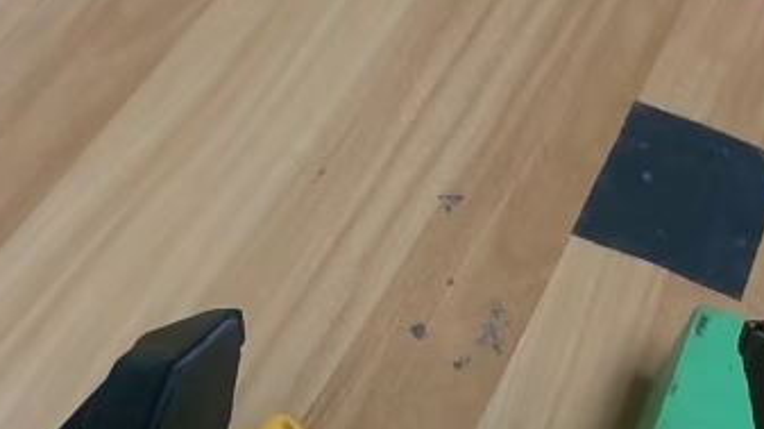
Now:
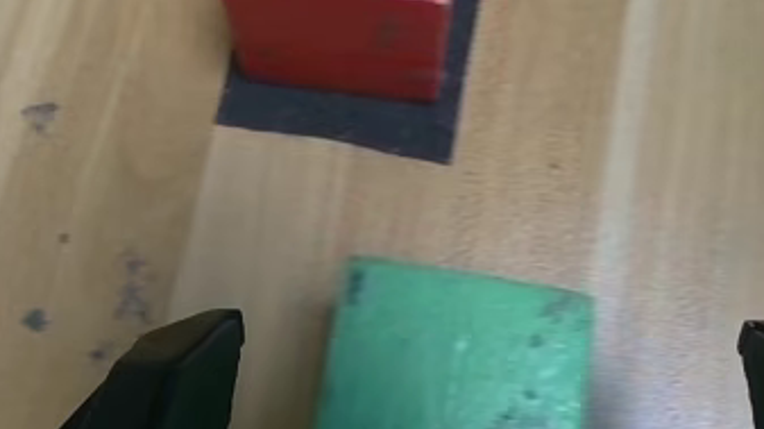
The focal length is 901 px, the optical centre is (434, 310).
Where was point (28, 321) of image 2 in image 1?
[413, 330]
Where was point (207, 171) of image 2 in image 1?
[560, 263]
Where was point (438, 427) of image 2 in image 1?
out of view
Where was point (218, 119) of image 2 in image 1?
[575, 231]
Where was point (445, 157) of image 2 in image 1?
[737, 295]
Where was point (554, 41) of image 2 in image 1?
out of view
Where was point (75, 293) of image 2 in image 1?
[451, 319]
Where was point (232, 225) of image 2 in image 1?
[572, 302]
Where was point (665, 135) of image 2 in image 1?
out of view
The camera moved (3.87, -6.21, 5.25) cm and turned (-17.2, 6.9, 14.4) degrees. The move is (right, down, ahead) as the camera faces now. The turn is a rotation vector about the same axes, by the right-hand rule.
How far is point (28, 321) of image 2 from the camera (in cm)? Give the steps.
Match in image 1: (413, 330)
Lens distortion: small
With the camera's turn undone = (413, 330) rotated by (17.2, -6.9, -14.4) degrees = (272, 73)
Disparity in y = 73 − 321 = -248 px
Pixels from centre = 73 − 310 = -237 px
Depth = (focal length × move down − pixels from centre × move ahead) ÷ disparity = (901 × (-6.21) − (-237) × 5.25) ÷ (-248) = (-5595.21 − (-1244.25)) ÷ (-248) = -4350.96 ÷ (-248) = 17.5 cm
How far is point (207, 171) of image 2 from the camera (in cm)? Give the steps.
Match in image 1: (560, 263)
Lens distortion: small
With the camera's turn undone = (560, 263) rotated by (17.2, -6.9, -14.4) degrees = (404, -36)
Disparity in y = -36 − 171 = -207 px
Pixels from centre = -36 − 310 = -346 px
Depth = (focal length × move down − pixels from centre × move ahead) ÷ disparity = (901 × (-6.21) − (-346) × 5.25) ÷ (-207) = (-5595.21 − (-1816.5)) ÷ (-207) = -3778.71 ÷ (-207) = 18.3 cm
